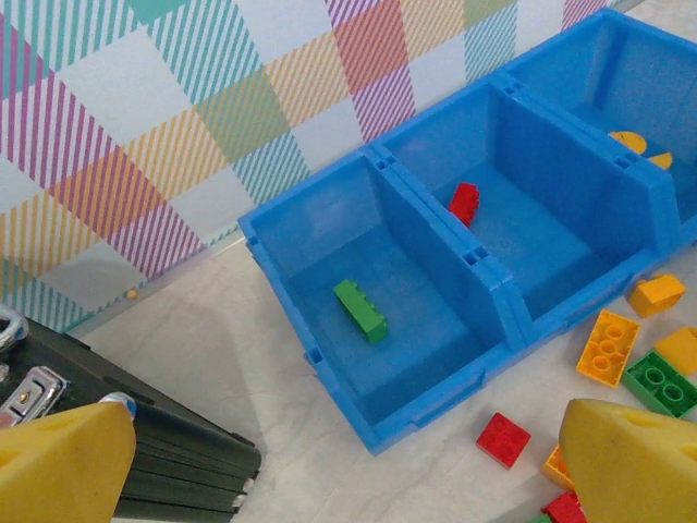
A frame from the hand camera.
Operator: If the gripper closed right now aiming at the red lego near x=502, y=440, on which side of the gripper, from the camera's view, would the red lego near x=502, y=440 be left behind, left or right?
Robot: right
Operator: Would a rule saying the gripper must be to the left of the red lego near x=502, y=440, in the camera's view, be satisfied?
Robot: yes
